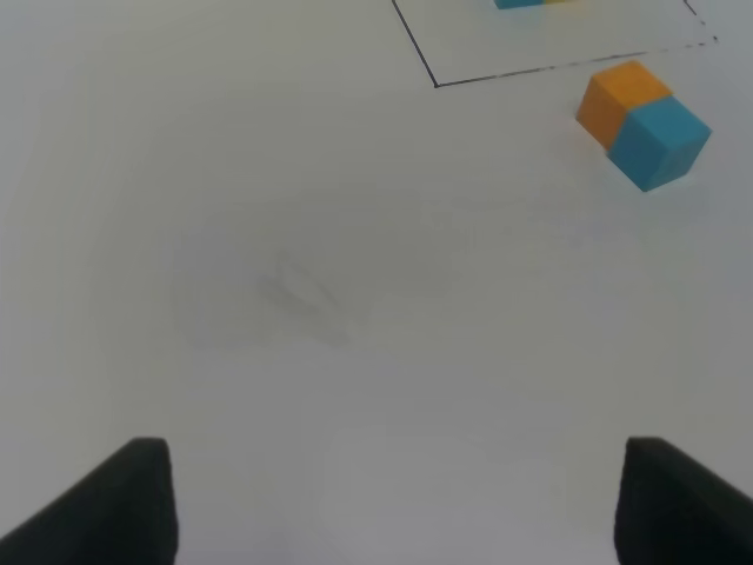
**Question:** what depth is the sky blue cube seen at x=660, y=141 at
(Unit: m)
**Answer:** Approx. 0.444 meters.

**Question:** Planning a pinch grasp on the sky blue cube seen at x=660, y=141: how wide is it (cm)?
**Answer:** Approx. 5.4 centimeters.

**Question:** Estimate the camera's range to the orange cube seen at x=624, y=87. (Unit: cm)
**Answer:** Approx. 47.5 centimeters.

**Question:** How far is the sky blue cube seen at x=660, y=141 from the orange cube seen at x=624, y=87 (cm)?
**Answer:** Approx. 5.3 centimeters.

